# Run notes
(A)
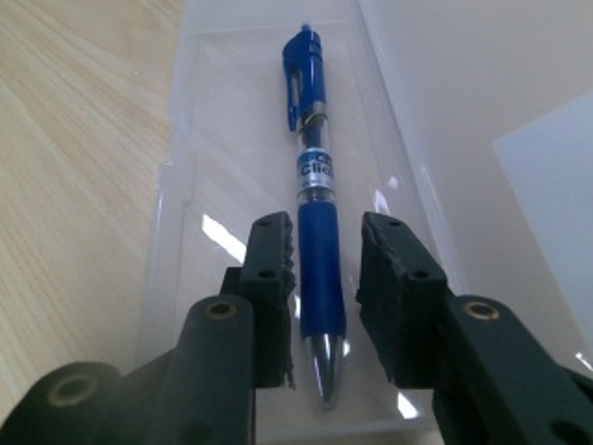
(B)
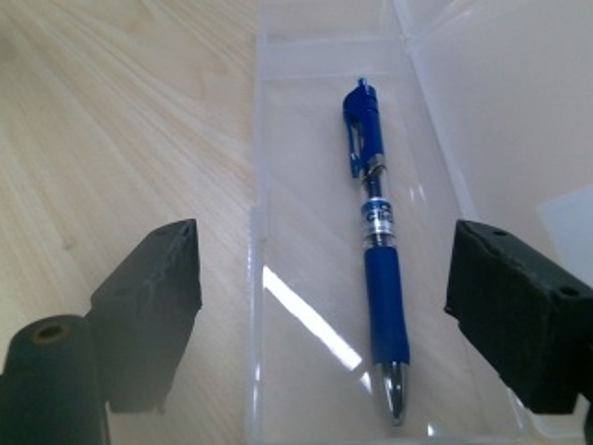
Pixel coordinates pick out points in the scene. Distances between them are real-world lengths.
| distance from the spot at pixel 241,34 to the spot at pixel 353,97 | 9.3cm |
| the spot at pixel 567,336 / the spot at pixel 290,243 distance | 10.0cm |
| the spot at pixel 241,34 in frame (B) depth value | 23.4cm |
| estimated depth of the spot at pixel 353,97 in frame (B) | 18.5cm |
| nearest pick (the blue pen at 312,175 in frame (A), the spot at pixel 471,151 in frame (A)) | the blue pen at 312,175 in frame (A) |
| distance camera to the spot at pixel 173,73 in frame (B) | 21.5cm |
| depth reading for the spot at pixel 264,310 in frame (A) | 7.1cm |
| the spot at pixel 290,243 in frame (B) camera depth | 15.5cm |
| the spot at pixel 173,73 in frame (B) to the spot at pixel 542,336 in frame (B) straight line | 20.7cm |
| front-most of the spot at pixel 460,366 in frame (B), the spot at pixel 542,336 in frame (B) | the spot at pixel 542,336 in frame (B) |
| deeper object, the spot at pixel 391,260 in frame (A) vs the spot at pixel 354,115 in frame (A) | the spot at pixel 354,115 in frame (A) |
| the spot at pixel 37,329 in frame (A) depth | 11.2cm |
